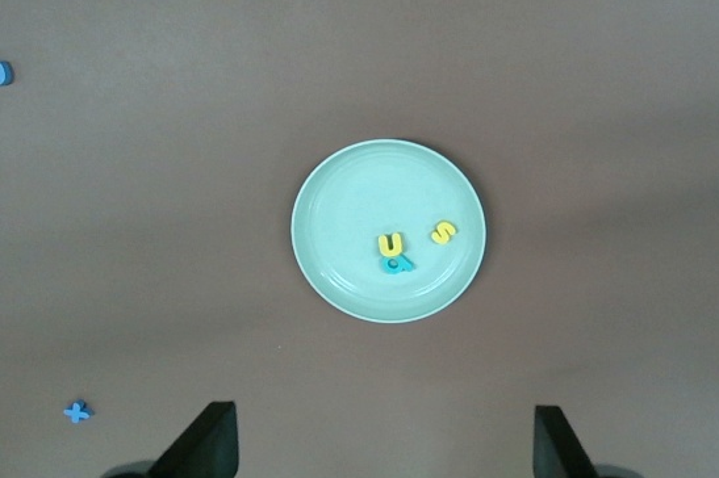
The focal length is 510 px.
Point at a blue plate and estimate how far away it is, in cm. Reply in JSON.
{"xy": [375, 189], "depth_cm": 52.3}
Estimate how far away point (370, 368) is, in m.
0.596
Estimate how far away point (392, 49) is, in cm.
48.2
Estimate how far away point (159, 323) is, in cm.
58.0
